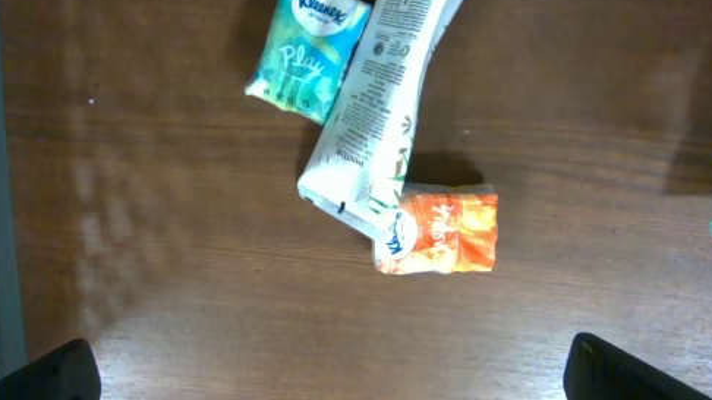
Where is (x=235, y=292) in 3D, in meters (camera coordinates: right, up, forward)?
(-0.086, -0.065, 0.333)

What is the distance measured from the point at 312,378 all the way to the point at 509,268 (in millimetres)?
159

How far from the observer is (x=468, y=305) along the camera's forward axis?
330mm

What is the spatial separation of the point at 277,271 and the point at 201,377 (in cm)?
10.2

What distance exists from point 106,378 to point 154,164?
17.0 centimetres

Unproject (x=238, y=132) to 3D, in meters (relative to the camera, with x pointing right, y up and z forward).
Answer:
(-0.078, 0.044, 0.311)

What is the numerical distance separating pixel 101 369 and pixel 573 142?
0.370 meters

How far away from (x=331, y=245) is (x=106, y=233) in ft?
0.524

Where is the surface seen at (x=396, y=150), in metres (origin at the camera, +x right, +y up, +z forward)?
(0.022, 0.028, 0.265)

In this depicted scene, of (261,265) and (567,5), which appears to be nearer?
(567,5)

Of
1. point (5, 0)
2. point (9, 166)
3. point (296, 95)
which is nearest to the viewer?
point (296, 95)

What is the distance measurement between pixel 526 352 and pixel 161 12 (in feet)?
1.094

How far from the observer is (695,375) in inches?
13.17

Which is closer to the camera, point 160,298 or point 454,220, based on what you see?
point 454,220

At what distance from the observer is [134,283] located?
1.095ft

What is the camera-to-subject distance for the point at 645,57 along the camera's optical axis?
0.295 meters

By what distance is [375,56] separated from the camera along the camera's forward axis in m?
0.269

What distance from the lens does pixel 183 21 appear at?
11.71 inches

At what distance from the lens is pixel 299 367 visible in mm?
343

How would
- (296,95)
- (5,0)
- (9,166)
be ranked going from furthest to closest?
1. (9,166)
2. (5,0)
3. (296,95)

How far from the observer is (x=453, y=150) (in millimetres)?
309

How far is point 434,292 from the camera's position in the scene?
0.328m
